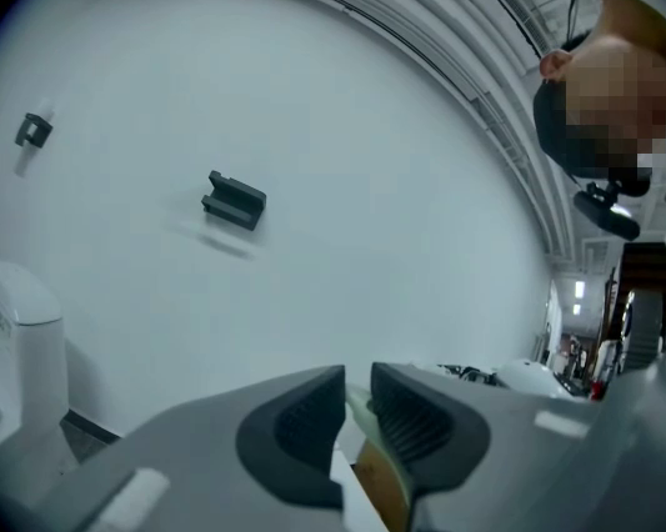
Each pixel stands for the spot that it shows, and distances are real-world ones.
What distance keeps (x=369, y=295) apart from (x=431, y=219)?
0.539 m

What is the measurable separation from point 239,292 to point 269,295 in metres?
0.096

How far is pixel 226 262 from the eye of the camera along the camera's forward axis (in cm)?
56.7

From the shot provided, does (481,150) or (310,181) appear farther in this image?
(481,150)

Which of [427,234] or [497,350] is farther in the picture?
[497,350]

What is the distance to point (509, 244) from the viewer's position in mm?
1287

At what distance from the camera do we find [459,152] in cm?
103.9

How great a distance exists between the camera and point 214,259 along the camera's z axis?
21.78 inches

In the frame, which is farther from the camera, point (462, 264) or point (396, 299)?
point (462, 264)

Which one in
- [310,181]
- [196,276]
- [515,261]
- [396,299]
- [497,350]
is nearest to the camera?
[196,276]

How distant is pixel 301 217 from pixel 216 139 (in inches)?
16.69

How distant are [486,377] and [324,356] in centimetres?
64.1

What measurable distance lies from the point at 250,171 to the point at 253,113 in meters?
0.258

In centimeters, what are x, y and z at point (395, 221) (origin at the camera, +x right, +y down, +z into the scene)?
(27.6, -20.1, 79.8)

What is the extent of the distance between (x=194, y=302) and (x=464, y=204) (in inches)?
57.38

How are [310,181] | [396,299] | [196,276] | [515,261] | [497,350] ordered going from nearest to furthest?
[196,276]
[310,181]
[396,299]
[497,350]
[515,261]

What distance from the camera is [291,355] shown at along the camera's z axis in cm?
62.2

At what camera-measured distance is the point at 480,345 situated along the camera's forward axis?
106.2cm

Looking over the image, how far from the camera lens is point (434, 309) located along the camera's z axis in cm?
87.2

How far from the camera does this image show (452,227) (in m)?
0.952

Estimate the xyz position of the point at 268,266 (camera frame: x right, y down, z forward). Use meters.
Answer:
(-0.214, 0.001, 0.611)

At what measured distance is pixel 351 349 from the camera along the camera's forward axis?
703mm

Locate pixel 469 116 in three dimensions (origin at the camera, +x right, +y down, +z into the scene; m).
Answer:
(1.121, -1.307, 1.122)
